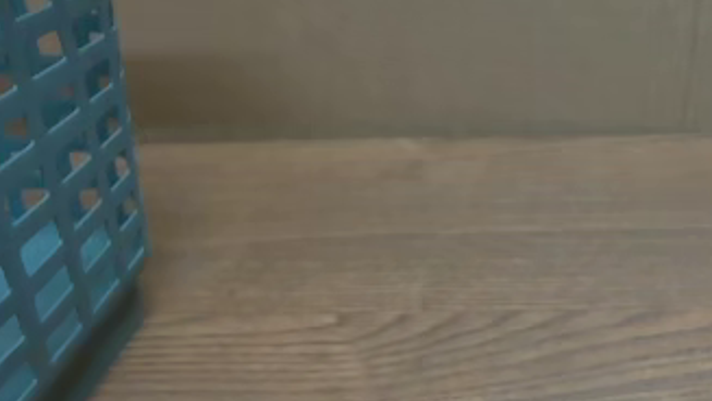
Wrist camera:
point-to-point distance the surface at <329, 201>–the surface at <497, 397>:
10 inches
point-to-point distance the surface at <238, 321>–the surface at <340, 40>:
11 inches
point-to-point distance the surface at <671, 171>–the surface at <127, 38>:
18 inches
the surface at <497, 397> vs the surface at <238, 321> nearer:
the surface at <497, 397>
